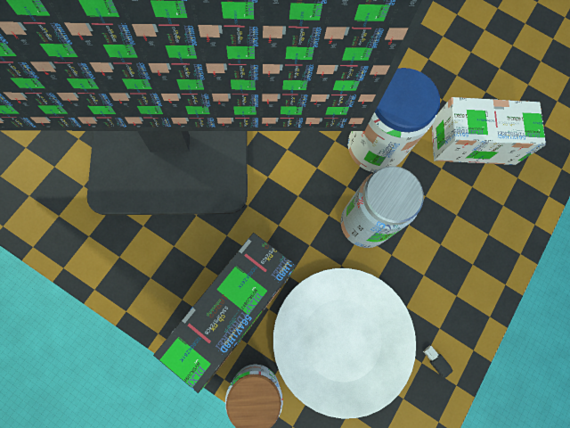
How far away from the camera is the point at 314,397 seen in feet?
1.75

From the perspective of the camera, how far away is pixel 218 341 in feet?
1.54

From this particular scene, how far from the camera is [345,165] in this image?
0.63 meters

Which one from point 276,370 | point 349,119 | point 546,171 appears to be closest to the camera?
point 349,119

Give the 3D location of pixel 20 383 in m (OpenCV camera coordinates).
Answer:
(-0.721, 0.462, 1.169)

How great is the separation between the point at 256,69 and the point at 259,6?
8.3 centimetres

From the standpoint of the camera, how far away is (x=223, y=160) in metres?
0.61

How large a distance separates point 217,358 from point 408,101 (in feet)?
1.19

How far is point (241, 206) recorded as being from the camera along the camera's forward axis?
59.9 centimetres

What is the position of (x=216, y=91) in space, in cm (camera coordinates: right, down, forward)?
(-7.0, -12.6, 44.3)

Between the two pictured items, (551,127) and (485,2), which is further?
(485,2)

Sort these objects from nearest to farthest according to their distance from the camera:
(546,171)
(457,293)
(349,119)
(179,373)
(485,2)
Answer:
(179,373) < (349,119) < (457,293) < (546,171) < (485,2)

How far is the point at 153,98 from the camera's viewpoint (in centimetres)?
45.3

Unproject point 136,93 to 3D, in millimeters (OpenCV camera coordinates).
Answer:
(-153, -124, 442)

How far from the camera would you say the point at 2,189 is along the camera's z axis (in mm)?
595

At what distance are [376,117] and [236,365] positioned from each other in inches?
14.02

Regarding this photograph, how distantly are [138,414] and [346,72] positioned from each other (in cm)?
111.1

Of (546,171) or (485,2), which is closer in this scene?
(546,171)

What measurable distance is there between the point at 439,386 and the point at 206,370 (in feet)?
1.01

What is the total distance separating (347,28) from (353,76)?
0.07 metres

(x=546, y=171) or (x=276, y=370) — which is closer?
(x=276, y=370)

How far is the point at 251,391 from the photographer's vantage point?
439 millimetres

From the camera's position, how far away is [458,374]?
1.856ft
